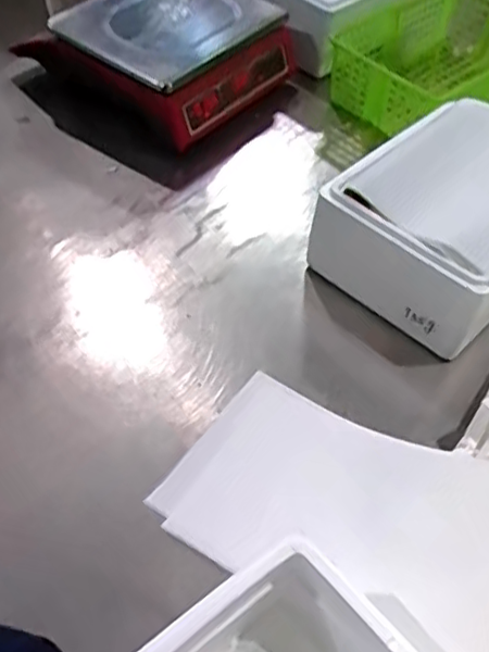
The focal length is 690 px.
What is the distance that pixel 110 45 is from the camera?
1055 millimetres

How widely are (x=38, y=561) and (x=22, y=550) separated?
0.019 m

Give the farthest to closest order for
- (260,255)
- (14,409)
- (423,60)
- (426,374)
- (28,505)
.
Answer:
1. (423,60)
2. (260,255)
3. (426,374)
4. (14,409)
5. (28,505)

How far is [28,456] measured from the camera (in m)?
0.700

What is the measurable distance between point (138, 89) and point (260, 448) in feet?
1.987

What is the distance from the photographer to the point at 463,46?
4.145ft

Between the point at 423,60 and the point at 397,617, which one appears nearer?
the point at 397,617

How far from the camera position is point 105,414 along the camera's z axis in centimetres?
75.1

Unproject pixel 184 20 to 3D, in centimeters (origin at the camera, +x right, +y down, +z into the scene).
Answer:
(-9.0, -45.9, 109.1)

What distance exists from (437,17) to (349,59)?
24.0 cm

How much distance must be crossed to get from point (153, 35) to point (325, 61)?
0.935ft

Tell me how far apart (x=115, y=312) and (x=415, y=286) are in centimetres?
35.2

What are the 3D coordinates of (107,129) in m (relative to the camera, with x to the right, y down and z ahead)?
(-0.227, -0.323, 1.187)

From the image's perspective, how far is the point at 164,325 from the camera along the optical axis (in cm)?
82.5

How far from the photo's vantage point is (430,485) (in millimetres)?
647

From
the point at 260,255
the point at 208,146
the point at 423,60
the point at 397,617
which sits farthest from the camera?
the point at 423,60

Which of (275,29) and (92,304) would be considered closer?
(92,304)

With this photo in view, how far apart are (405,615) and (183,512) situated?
0.750ft

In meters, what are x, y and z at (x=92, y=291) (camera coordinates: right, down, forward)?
(-0.184, -0.041, 0.854)

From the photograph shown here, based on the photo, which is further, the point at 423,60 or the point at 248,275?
the point at 423,60

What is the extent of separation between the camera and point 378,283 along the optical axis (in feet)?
2.644

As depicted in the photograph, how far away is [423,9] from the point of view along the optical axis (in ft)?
3.936

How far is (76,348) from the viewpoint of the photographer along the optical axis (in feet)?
2.620
